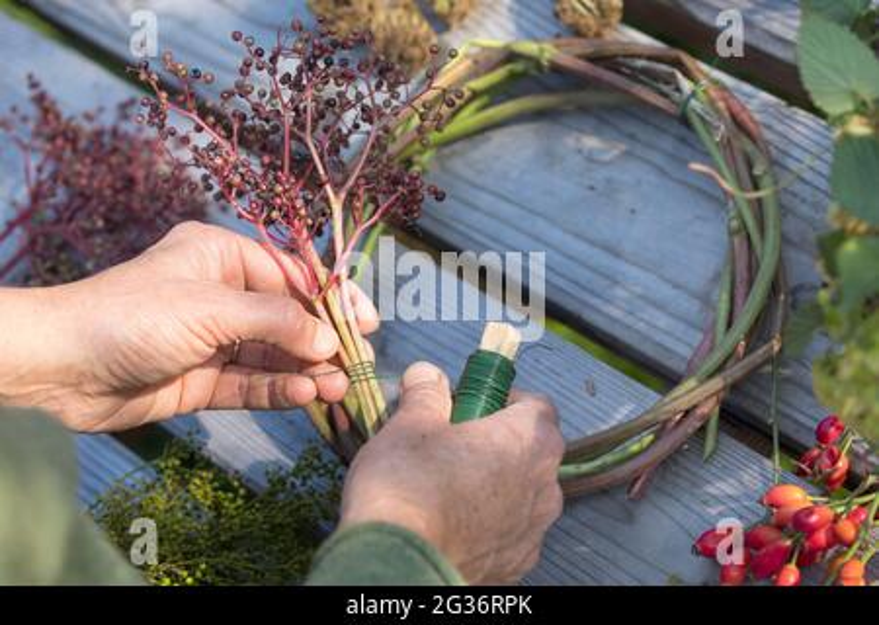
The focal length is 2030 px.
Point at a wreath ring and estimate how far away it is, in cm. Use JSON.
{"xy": [729, 170], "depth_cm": 104.6}
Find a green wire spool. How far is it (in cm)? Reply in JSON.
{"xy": [487, 374], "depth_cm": 98.3}
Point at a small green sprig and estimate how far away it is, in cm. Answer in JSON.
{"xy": [225, 518], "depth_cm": 103.0}
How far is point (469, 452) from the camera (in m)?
0.926
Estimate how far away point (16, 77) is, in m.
1.215
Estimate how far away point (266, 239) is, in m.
1.008
